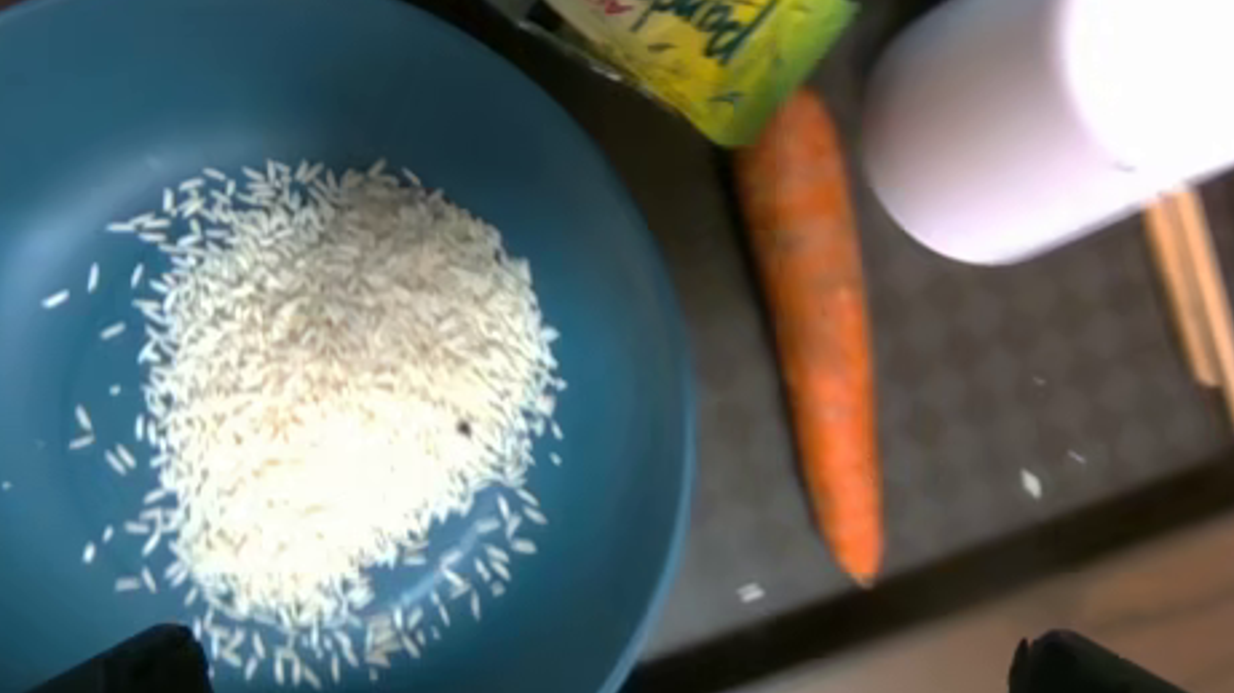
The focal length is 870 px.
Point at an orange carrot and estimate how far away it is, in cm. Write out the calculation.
Position in the image: (793, 177)
Edge pixels: (778, 113), (872, 582)
Span in the image = √((872 − 778)² + (582 − 113)²) = 478 px
True span ≈ 12.8 cm
Distance = focal length × true span ÷ span in the image = 870 × 12.8 ÷ 478 = 23.3 cm
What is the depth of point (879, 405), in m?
0.250
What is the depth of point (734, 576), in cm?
24.6
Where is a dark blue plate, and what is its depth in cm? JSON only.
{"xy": [151, 76], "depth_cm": 20.7}
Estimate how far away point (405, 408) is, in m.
0.228
